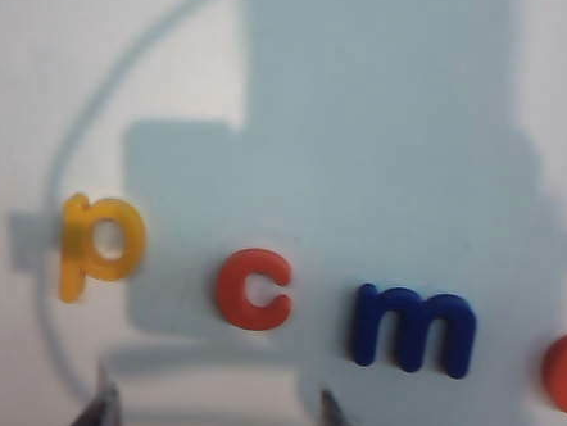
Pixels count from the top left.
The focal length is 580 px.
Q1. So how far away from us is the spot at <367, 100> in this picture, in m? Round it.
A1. ~0.16 m

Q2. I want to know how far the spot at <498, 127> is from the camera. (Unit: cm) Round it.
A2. ~16 cm

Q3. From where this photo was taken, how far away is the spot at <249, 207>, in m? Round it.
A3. ~0.17 m

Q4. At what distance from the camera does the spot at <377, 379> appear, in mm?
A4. ~180 mm

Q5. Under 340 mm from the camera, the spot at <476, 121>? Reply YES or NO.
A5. YES

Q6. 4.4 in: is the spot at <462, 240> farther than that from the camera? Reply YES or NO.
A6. YES

